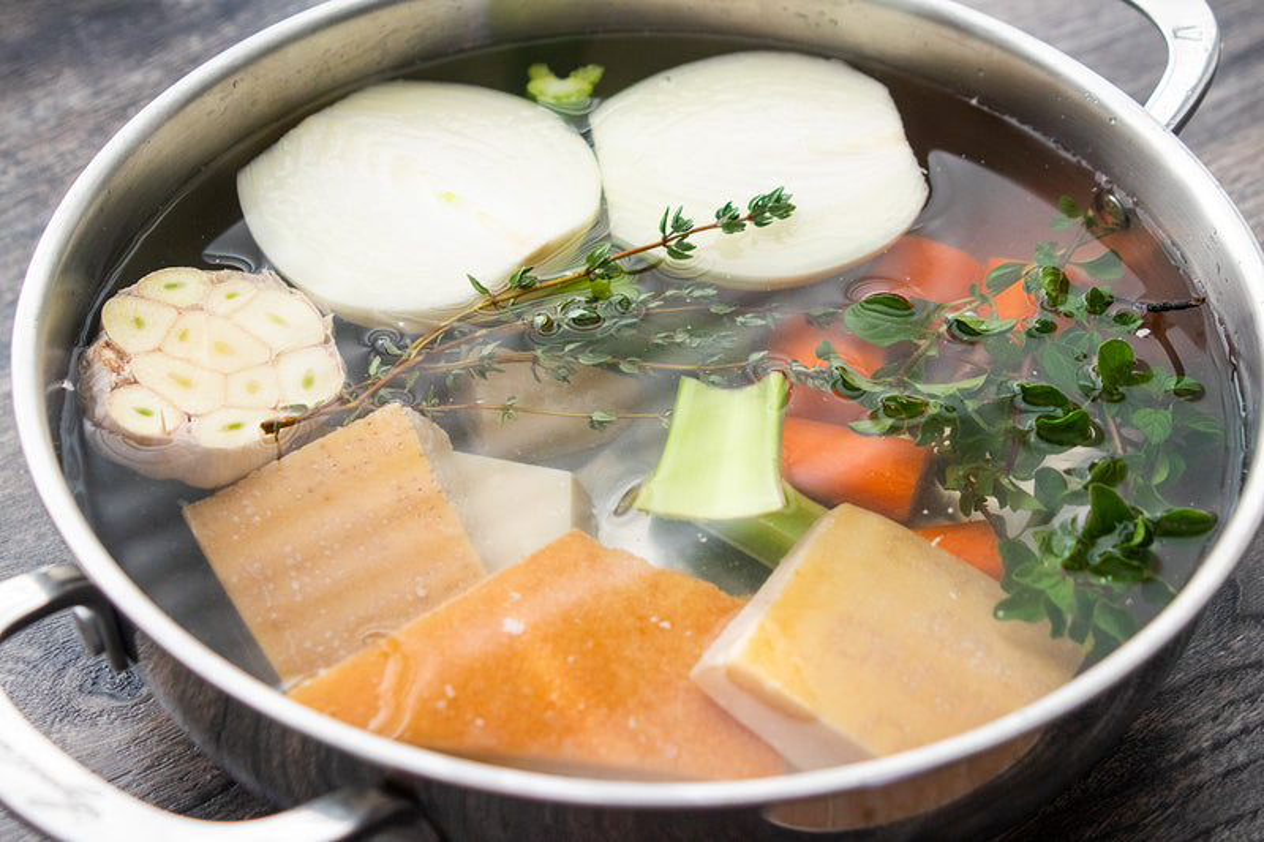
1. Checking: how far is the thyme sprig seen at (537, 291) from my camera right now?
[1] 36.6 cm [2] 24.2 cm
[1]
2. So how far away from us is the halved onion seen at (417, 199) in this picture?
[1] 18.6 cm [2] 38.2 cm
[2]
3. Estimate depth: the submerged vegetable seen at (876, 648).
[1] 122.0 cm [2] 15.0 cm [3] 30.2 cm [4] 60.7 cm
[3]
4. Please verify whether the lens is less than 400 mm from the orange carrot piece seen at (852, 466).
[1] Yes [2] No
[1]
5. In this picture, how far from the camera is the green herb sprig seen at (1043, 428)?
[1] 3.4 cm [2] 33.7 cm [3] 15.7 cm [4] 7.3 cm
[2]
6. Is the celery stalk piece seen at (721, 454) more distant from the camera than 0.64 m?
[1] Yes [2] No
[2]
